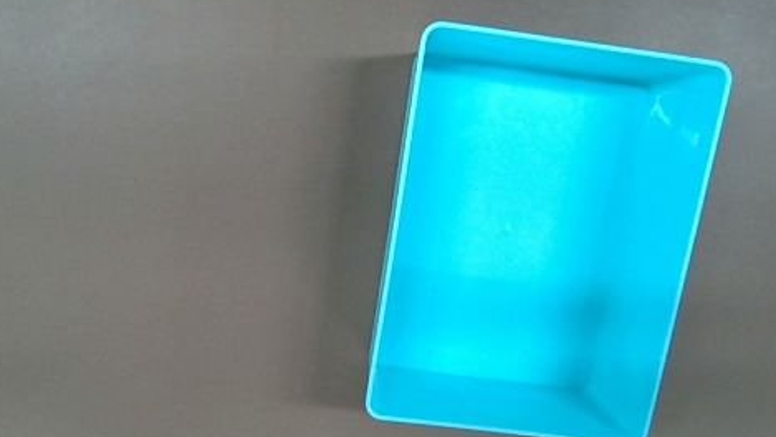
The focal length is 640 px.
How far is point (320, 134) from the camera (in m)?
0.595
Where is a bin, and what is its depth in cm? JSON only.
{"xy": [543, 417], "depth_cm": 57.6}
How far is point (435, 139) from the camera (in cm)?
59.9
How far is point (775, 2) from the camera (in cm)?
57.6
